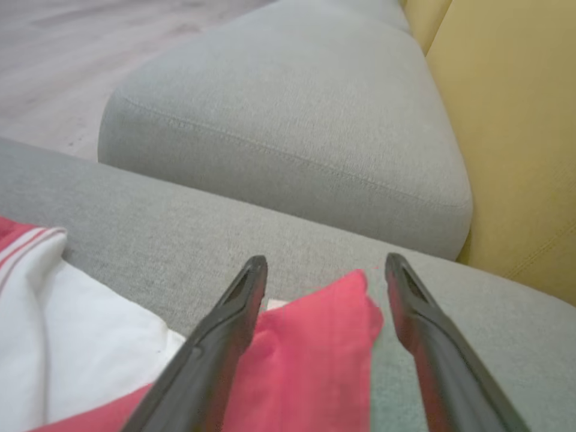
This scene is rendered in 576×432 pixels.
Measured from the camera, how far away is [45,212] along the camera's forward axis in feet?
0.659

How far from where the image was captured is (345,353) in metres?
0.129

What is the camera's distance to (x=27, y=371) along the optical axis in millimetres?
128

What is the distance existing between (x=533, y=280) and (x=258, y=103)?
1.426 feet

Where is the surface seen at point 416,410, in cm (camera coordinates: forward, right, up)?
(14.4, 6.9, -10.5)

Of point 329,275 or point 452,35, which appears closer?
point 329,275

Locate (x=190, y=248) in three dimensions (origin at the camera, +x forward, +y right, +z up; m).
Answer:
(0.201, -0.063, -0.022)

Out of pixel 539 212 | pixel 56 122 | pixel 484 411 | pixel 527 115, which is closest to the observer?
pixel 484 411

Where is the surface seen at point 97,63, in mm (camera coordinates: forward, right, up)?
(1175, -687, 550)

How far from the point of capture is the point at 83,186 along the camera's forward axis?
9.07 inches

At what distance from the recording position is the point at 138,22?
5.145 feet

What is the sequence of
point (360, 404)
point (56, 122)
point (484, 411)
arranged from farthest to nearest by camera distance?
point (56, 122) → point (360, 404) → point (484, 411)

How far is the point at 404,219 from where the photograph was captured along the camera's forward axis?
15.35 inches

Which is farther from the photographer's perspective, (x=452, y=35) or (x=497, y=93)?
(x=452, y=35)

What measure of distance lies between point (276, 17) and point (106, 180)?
0.683 m

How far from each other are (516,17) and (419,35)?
0.806 metres

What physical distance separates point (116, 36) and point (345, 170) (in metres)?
1.474

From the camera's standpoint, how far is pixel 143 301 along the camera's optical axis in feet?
0.538

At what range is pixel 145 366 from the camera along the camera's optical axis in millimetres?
137

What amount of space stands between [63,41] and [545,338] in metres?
1.696

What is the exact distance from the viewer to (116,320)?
0.151 m

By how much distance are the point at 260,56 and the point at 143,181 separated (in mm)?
360
